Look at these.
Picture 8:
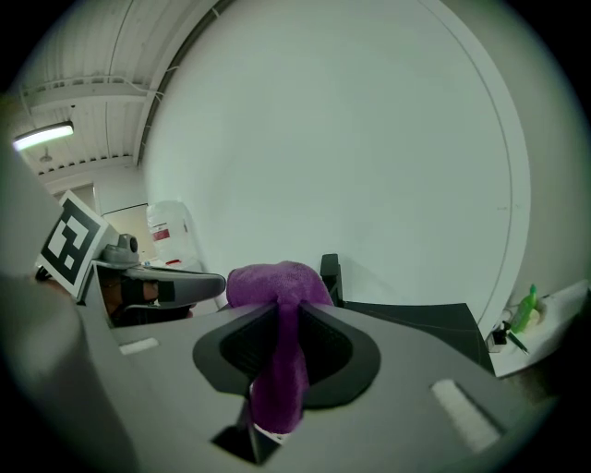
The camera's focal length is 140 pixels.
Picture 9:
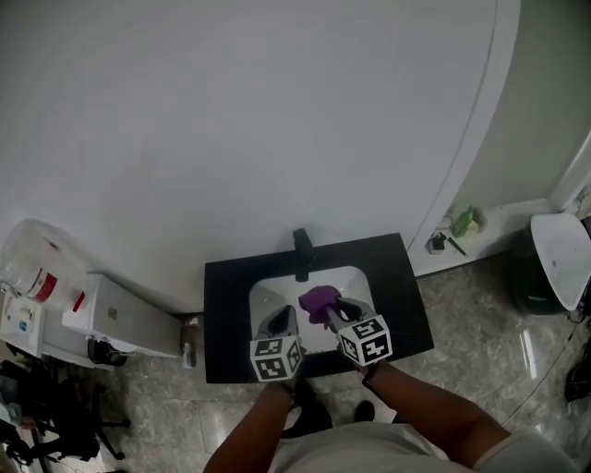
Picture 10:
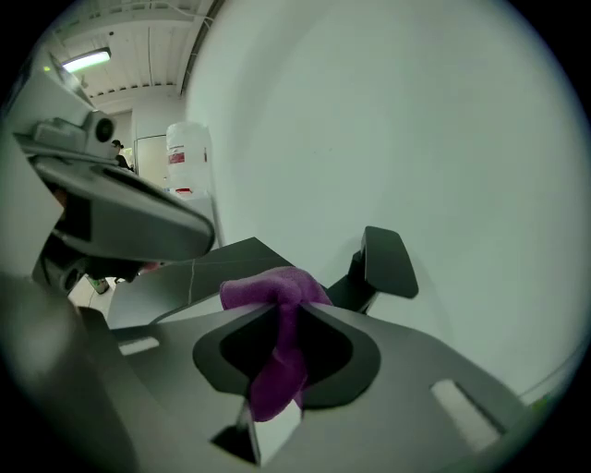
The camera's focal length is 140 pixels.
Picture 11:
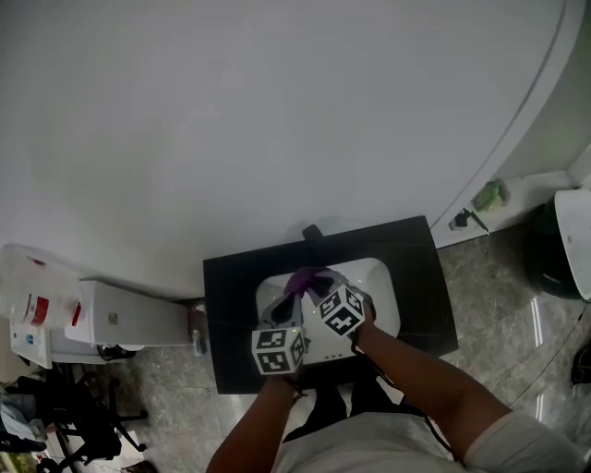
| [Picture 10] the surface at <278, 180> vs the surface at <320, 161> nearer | surface at <320, 161> |
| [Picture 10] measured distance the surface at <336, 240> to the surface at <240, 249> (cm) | 30.1 |
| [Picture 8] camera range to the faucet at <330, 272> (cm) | 30.3 |
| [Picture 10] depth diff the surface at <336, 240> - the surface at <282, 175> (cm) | -5.3 |
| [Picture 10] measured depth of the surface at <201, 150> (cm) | 74.2 |
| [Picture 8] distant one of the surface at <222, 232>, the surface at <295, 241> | surface at <222, 232> |
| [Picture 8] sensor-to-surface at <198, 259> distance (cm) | 92.3 |
